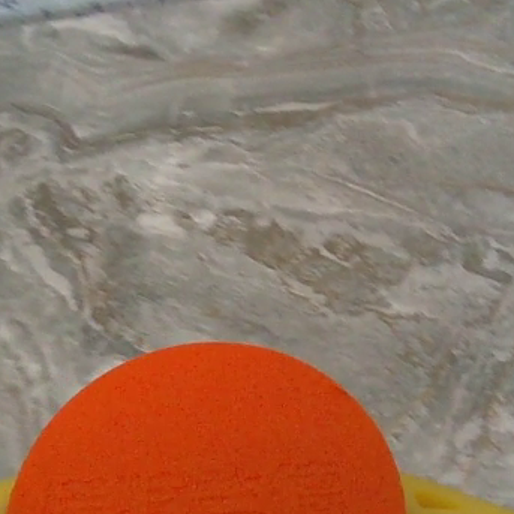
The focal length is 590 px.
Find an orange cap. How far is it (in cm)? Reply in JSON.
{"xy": [209, 498], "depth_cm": 7.2}
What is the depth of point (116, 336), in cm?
36.5
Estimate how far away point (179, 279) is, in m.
0.364
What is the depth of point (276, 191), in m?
0.363
